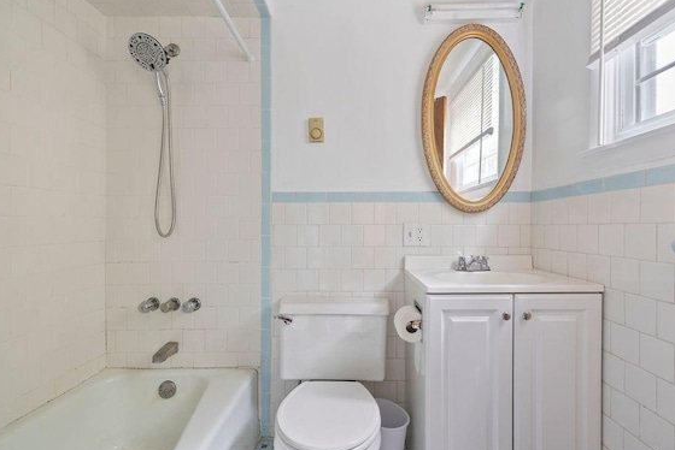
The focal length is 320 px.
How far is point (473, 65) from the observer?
1653 millimetres

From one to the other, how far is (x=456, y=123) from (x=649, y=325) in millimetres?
1142

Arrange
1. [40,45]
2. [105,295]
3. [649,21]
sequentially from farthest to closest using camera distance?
[105,295], [40,45], [649,21]

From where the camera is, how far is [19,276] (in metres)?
1.32

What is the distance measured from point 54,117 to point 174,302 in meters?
0.97

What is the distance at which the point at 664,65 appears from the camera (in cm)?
104

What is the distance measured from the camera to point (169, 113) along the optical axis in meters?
1.70

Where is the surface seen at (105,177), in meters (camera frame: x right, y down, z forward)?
(-1.20, -0.24, 1.74)

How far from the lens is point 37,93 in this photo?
1397 millimetres

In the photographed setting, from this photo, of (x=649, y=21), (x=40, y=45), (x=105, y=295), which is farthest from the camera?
(x=105, y=295)

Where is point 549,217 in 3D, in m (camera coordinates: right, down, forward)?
(1.03, -0.04, 1.50)

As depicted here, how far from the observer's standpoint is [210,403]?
1.37 m

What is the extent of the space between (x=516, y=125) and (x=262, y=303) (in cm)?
162

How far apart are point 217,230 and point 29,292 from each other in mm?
751

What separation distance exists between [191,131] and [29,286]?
950mm

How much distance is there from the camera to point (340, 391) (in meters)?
1.34

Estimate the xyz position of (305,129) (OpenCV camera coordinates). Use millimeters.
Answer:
(-161, -502, 1712)

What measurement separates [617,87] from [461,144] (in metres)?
0.64

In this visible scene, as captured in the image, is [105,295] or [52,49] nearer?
[52,49]

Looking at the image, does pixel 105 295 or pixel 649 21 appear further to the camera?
pixel 105 295

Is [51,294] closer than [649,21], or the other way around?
[649,21]

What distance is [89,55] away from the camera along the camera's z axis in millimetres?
1655

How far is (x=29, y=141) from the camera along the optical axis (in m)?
1.36
